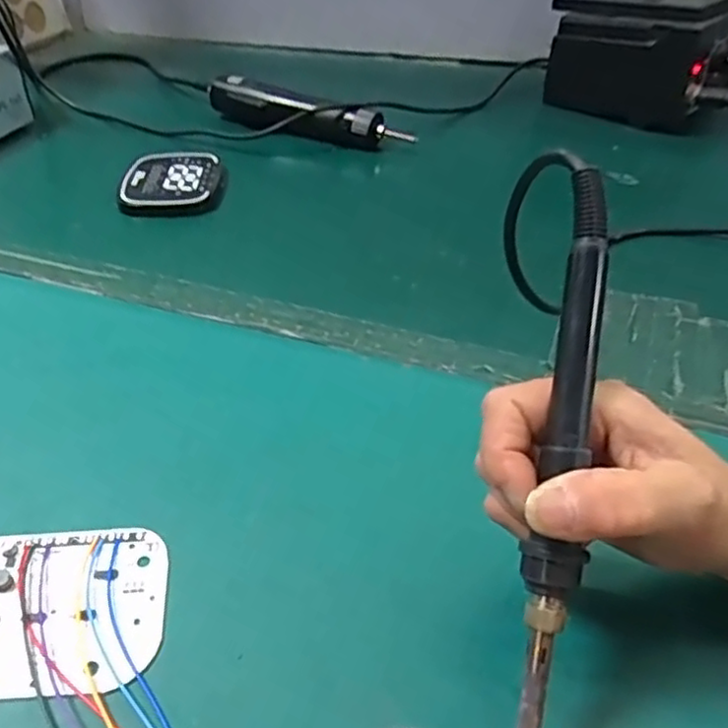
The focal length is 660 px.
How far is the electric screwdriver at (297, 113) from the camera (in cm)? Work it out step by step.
Edges: (208, 92), (414, 143)
Physical size across the view ≈ 21.8 cm
Size in pixels = √((414 - 208)² + (143 - 92)²) = 212 px
Depth = focal length · physical size / size in pixels = 660 · 21.8 / 212 = 67.9 cm
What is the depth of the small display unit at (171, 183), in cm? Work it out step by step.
Edges: (119, 185), (225, 185)
Physical size across the view ≈ 9.7 cm
Size in pixels = 225 - 119 = 106 px
Depth = focal length · physical size / size in pixels = 660 · 9.7 / 106 = 60.4 cm
